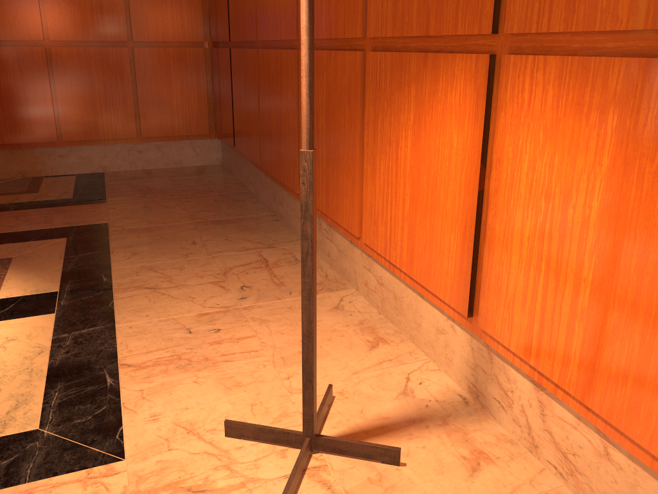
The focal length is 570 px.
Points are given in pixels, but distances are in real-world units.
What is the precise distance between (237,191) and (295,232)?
1128mm

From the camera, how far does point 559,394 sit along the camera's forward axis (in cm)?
139

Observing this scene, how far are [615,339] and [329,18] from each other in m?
1.78

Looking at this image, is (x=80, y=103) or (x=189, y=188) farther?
(x=80, y=103)

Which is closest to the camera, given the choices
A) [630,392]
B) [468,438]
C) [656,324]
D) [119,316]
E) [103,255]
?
[656,324]

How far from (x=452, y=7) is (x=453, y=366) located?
3.67 feet

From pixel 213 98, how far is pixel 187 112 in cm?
26

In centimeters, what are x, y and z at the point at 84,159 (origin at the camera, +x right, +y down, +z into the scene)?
(-210, -56, 490)

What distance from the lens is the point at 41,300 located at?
2.47 m

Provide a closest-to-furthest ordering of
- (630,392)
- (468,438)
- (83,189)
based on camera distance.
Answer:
(630,392) < (468,438) < (83,189)

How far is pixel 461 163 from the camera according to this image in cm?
164

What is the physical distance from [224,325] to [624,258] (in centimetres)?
155

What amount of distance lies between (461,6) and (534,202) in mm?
594

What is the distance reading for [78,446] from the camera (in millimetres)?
1576

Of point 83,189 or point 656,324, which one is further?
point 83,189

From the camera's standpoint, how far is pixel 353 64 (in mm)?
2259

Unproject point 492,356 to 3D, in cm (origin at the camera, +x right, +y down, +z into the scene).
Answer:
(48, 39, 168)

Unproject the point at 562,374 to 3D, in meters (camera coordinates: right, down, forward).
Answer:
(0.55, 0.35, 1.34)

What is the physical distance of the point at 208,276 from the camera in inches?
108

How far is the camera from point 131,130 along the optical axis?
493cm

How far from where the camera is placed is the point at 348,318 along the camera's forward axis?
91.8 inches

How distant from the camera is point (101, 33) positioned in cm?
464

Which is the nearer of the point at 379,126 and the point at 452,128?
the point at 452,128
